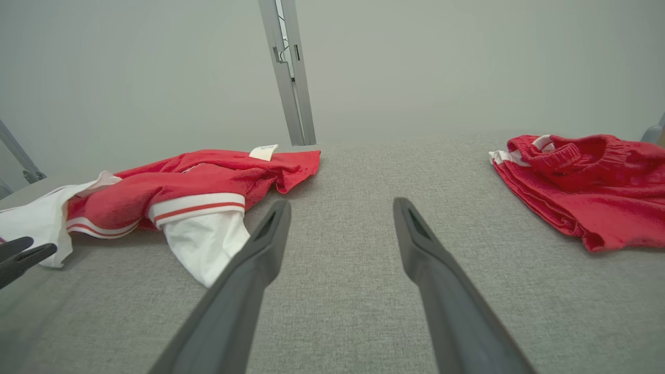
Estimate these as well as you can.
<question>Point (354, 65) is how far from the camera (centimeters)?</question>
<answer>63 cm</answer>
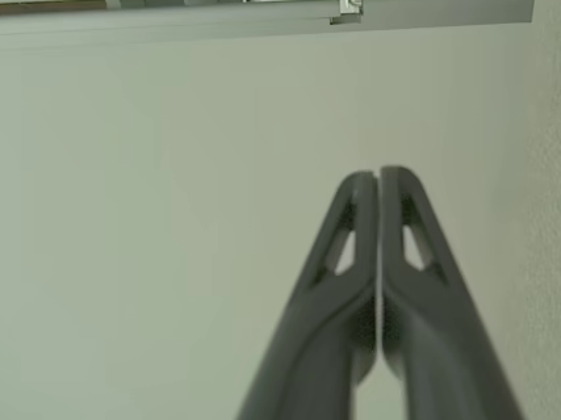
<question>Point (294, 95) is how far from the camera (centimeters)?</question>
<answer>79 cm</answer>
